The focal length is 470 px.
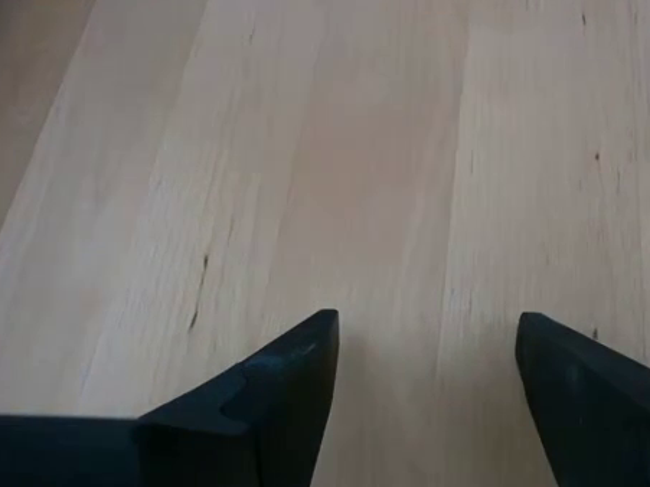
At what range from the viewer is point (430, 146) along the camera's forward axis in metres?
0.128

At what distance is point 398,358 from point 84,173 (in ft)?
0.382

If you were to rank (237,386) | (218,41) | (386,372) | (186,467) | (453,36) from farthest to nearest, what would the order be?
(218,41) > (453,36) > (386,372) > (237,386) > (186,467)

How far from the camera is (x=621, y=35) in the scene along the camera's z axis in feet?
0.404

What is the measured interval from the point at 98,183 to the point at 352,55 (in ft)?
0.292

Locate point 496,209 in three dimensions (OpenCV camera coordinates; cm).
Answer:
(4.4, -0.9, 11.7)

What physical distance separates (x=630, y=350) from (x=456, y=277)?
0.043m

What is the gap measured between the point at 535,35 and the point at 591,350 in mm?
97

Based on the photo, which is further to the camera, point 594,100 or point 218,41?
point 218,41

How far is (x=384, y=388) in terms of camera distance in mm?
110

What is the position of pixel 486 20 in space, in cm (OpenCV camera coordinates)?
(4.9, -6.8, 13.7)

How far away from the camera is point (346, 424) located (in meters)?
0.110

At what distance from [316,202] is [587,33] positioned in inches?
3.62

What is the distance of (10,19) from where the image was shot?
0.641ft

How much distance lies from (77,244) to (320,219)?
0.250 ft

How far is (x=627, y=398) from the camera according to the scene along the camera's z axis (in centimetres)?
6.2

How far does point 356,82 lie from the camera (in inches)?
5.60

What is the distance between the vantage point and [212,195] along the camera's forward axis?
5.61 inches

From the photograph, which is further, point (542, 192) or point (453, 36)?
point (453, 36)

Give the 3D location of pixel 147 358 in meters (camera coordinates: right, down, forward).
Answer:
(-0.047, 0.031, 0.130)

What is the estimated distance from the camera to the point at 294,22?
0.516 ft

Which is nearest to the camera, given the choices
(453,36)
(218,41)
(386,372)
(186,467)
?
(186,467)

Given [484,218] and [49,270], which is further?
[49,270]
